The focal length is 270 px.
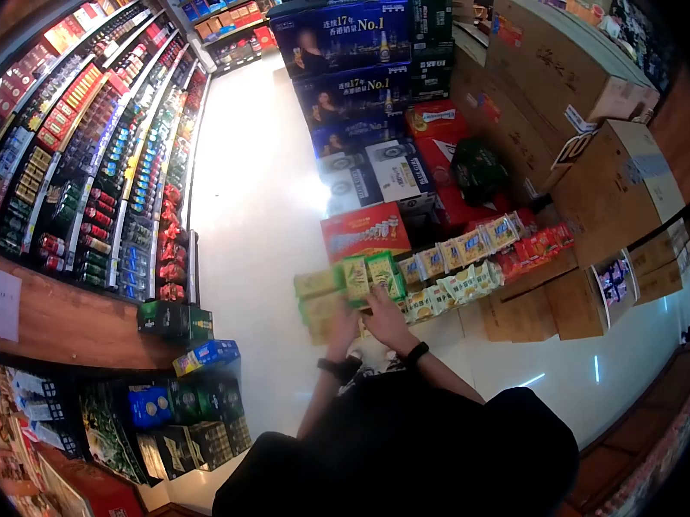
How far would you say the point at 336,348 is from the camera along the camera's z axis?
523mm

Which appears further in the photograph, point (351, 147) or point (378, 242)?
point (351, 147)

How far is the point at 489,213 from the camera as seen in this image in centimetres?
86.4

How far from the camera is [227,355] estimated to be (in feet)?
4.82

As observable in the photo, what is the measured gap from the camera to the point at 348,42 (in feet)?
1.80

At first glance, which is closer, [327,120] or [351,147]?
[327,120]

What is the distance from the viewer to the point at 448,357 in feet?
4.82

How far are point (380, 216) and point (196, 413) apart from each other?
4.829 feet

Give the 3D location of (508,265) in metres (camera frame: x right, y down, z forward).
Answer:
(0.482, 0.024, 0.671)

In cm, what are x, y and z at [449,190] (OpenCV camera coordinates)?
(39.0, -25.0, 91.0)

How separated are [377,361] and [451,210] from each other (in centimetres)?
97.3

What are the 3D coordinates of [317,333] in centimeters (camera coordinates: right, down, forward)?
(-7.5, 20.6, 70.9)

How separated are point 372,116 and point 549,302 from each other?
100.5 centimetres

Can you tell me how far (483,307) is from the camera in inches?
55.07

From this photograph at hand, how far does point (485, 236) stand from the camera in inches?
24.94

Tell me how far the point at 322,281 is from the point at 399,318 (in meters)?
0.26

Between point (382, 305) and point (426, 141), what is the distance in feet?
2.50

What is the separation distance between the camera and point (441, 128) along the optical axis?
1.00m

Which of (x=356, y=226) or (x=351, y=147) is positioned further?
(x=351, y=147)

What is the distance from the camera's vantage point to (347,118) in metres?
0.82

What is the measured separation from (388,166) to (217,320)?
158.9 cm
